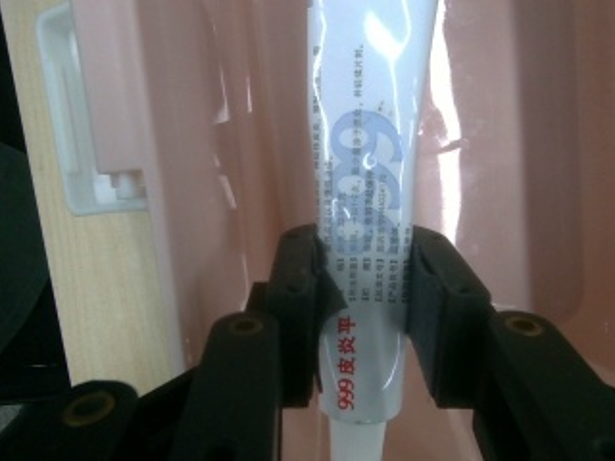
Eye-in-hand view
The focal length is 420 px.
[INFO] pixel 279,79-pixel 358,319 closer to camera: Pixel 358,319.
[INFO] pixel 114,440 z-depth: 5.2 cm.
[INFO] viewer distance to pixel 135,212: 20.4 cm.
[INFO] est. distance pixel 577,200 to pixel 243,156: 15.6 cm.
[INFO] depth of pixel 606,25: 17.0 cm.
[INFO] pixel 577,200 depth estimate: 18.8 cm.
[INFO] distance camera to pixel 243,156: 19.3 cm.
